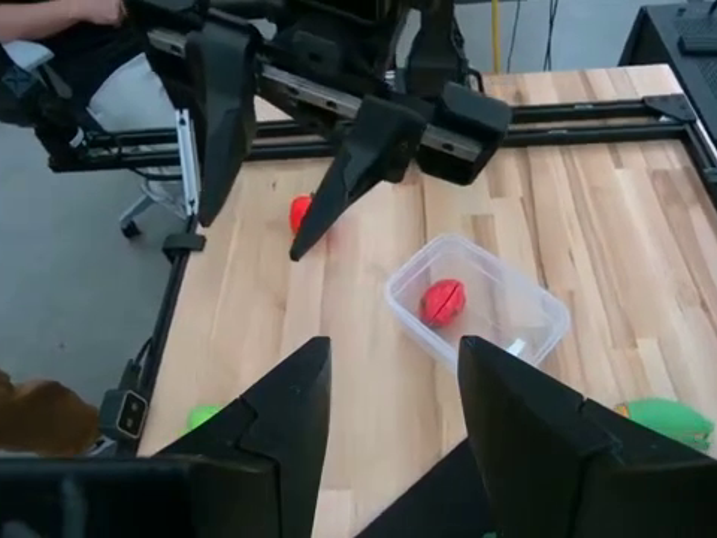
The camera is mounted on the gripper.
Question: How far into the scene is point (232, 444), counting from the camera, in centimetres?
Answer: roughly 5.9cm

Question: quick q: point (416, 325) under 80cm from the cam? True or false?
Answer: true

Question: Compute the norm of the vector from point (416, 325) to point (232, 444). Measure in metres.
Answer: roughly 0.458m

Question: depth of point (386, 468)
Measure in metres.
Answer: roughly 0.500m

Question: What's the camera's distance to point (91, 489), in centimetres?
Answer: roughly 3.4cm

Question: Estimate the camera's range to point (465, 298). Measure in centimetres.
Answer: roughly 58.9cm

